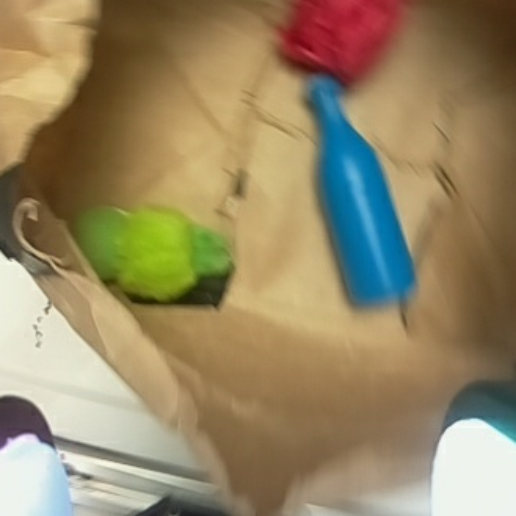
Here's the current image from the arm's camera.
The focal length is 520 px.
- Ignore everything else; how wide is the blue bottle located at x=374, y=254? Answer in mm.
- About 31 mm across.
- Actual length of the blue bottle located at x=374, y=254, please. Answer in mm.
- Maybe 114 mm.
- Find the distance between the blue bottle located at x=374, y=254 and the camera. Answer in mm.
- It's roughly 244 mm from the lens.
